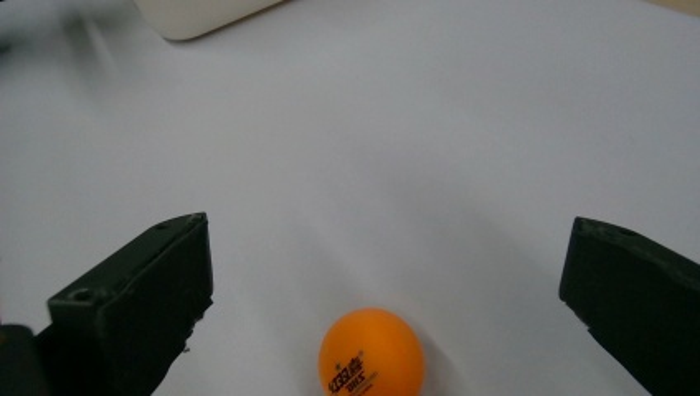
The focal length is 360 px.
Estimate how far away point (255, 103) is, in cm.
27.1
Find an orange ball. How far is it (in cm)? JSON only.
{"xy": [370, 355], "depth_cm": 12.4}
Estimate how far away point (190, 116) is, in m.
0.269
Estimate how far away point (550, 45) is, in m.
0.280
